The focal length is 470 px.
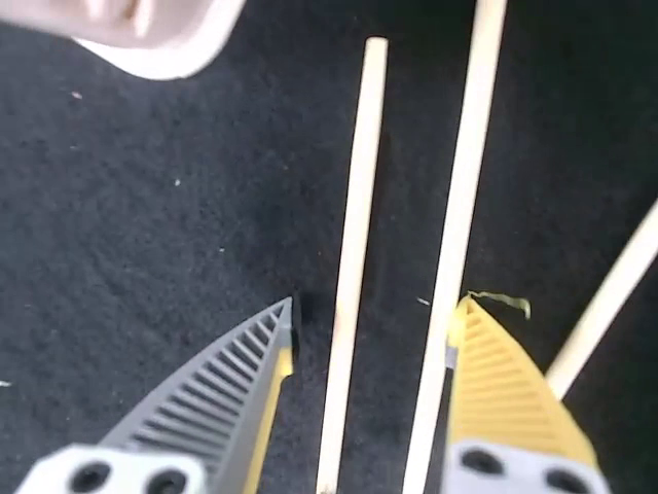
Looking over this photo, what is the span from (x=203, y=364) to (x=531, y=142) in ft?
0.292

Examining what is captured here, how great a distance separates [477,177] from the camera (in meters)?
0.112

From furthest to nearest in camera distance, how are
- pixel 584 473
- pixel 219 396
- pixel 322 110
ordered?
1. pixel 322 110
2. pixel 219 396
3. pixel 584 473

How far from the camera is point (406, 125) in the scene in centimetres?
11.1

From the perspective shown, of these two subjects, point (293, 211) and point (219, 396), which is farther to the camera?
point (293, 211)

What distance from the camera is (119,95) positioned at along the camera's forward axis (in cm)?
11.6

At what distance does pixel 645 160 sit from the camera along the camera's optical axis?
10.7cm

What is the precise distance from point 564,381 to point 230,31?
0.392 feet

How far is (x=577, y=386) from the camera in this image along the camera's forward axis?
0.398ft

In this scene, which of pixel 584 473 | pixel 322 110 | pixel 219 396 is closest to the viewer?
pixel 584 473

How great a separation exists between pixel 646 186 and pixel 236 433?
0.105 metres

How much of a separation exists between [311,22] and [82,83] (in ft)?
0.192

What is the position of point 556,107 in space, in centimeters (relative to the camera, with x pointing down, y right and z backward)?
(-3.0, 5.4, -10.7)

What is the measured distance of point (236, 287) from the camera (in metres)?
0.125

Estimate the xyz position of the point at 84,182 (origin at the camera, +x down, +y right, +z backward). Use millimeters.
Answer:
(-15, -61, -122)

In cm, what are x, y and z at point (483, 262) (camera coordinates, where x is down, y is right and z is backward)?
(0.5, 4.1, -11.6)

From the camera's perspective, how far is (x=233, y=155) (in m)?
0.117

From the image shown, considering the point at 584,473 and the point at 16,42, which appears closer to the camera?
the point at 584,473

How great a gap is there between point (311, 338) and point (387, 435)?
3.6cm

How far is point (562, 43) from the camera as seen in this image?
0.340 feet

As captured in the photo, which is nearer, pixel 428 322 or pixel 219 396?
pixel 219 396

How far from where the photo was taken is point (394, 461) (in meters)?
0.133
